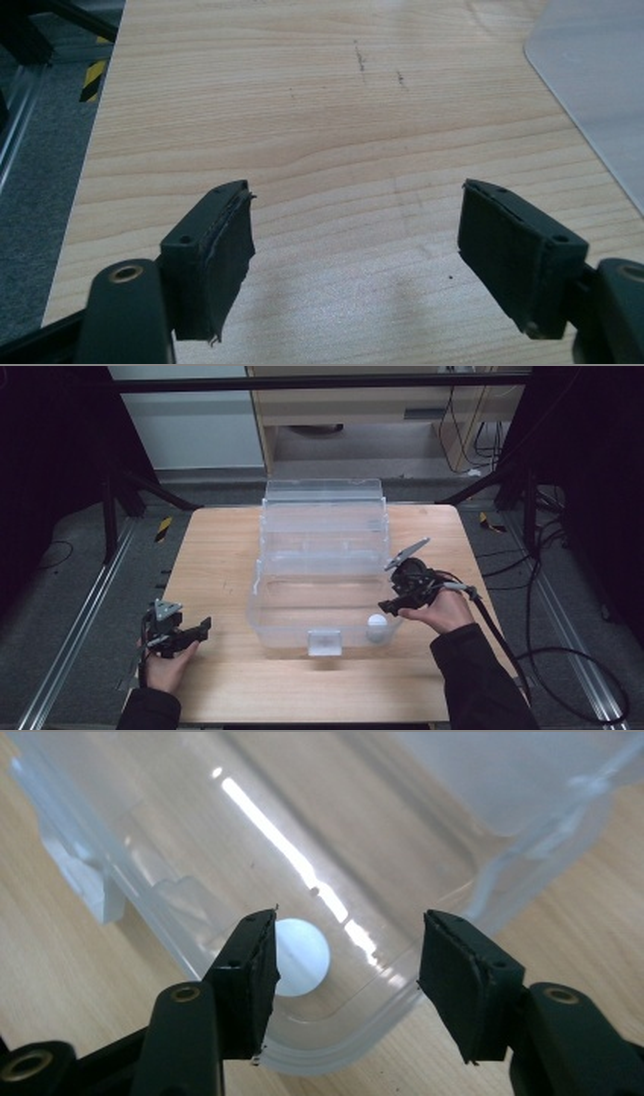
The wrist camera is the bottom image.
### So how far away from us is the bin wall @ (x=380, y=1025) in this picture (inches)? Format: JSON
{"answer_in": 8.4}

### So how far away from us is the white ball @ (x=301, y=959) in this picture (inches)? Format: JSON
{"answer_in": 8.7}

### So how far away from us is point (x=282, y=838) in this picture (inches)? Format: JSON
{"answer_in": 9.4}

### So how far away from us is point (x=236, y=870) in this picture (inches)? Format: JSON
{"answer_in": 9.2}

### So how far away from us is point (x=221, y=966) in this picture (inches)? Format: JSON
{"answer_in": 2.9}

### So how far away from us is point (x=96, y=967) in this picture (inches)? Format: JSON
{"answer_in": 8.7}

